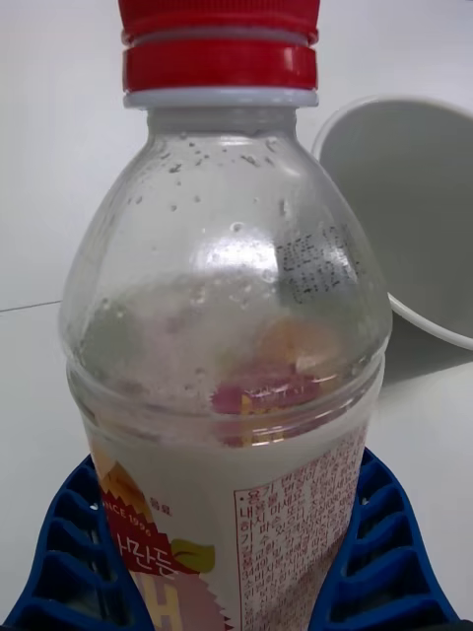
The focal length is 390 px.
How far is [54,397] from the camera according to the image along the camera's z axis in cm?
37.1

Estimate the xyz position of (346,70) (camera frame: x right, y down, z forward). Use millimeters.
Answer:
(192, -427, 663)

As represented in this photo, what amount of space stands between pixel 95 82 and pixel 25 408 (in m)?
0.467

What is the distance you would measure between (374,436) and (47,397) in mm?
341

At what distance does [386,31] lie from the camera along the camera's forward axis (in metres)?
0.738

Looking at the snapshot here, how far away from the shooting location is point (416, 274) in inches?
15.95

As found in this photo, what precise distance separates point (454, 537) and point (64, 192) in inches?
22.83

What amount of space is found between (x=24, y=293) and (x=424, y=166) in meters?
0.412

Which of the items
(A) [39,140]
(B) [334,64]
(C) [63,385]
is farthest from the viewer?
(B) [334,64]

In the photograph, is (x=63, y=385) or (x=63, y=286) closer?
(x=63, y=385)

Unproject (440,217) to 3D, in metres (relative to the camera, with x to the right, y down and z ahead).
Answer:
(0.195, -0.095, 0.364)

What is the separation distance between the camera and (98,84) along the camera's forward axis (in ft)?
1.816

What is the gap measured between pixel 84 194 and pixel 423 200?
0.380m

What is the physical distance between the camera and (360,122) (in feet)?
0.996

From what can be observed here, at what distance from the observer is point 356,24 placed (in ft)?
2.388

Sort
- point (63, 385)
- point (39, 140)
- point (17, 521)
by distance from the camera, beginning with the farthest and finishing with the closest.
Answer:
point (39, 140)
point (63, 385)
point (17, 521)

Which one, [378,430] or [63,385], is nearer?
[63,385]

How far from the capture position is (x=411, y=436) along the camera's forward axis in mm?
430

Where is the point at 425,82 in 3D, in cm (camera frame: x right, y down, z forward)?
(34.3, -42.4, 69.2)

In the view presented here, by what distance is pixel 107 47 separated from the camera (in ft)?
1.940

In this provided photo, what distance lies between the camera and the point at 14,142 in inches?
19.05

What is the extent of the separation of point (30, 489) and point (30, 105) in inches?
18.87

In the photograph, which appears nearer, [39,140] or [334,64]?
[39,140]
